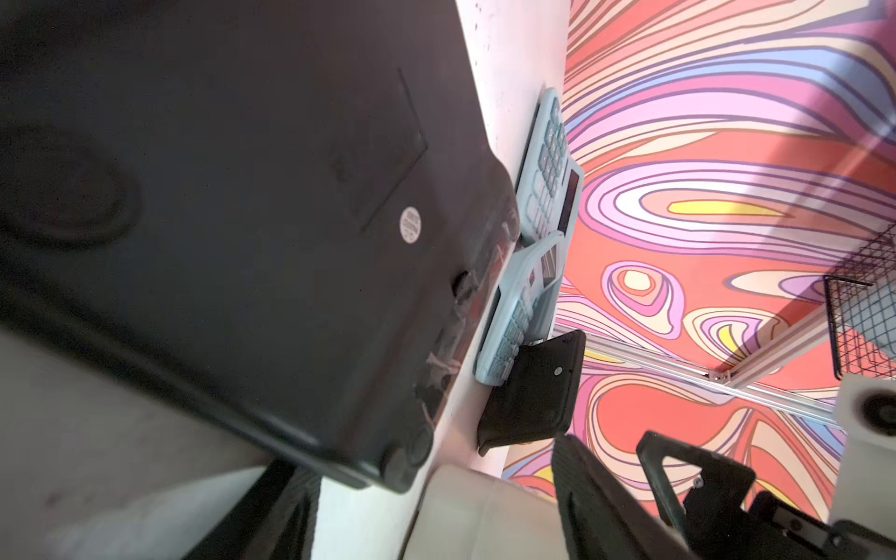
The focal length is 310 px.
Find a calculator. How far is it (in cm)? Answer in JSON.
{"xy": [533, 271], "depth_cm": 28.7}
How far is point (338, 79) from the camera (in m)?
0.068
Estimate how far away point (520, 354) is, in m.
0.373
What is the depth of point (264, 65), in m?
0.055
